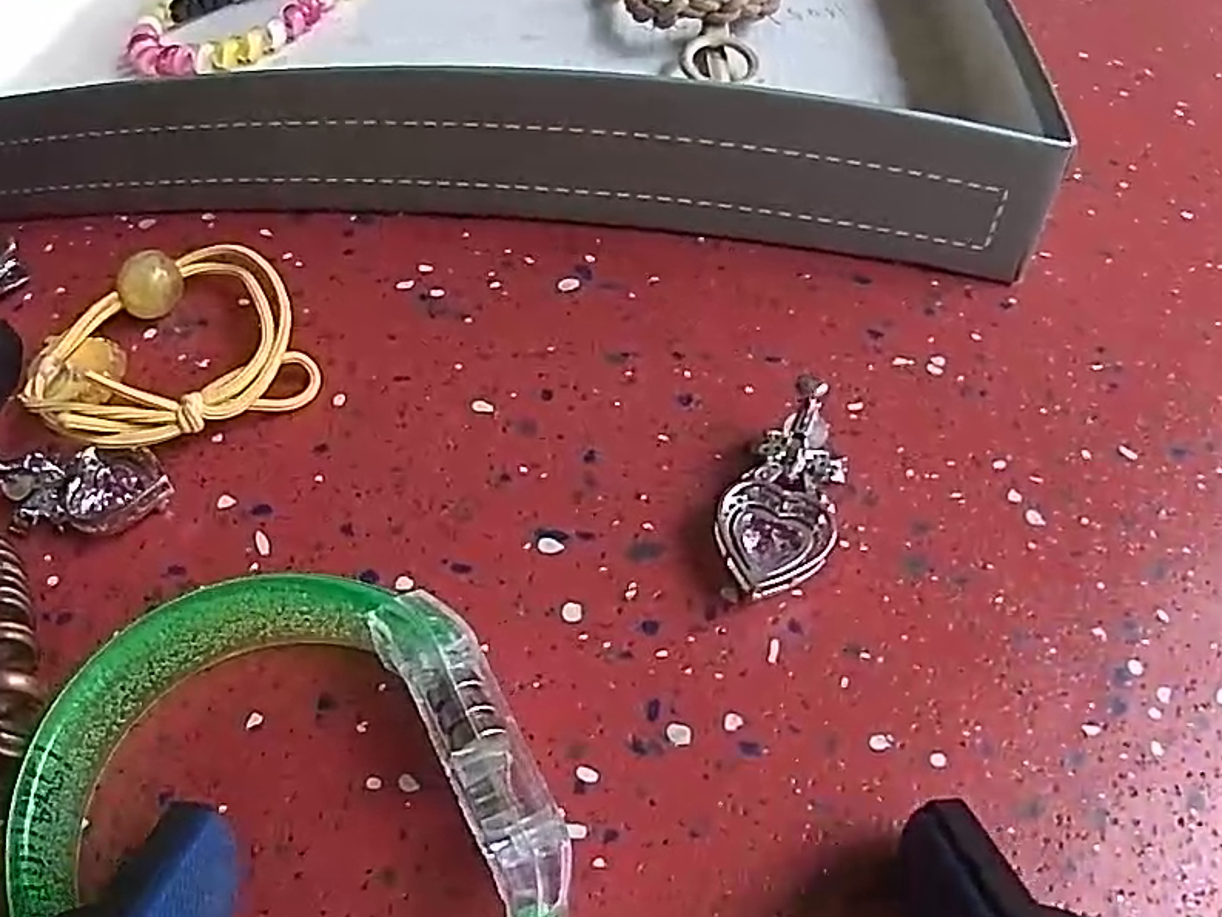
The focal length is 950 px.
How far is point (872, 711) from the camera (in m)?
0.130
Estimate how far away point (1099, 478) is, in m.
0.152
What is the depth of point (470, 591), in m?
0.141
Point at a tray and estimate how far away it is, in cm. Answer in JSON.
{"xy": [481, 79], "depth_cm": 15.4}
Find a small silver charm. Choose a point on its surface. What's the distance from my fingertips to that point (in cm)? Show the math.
Where the fingertips would meet: at (570, 826), depth ≈ 12.9 cm
Small silver charm: at (772, 518), depth ≈ 14.1 cm
Forward = object depth - fingertip depth = 14.1 - 12.9 = 1.2 cm
Right of the fingertips ≈ 3.1 cm
Down from the fingertips ≈ -4.4 cm
Straight-line distance = √(forward² + right² + down²) = √(1.2² + 3.1² + (-4.4)²) = 5.5 cm
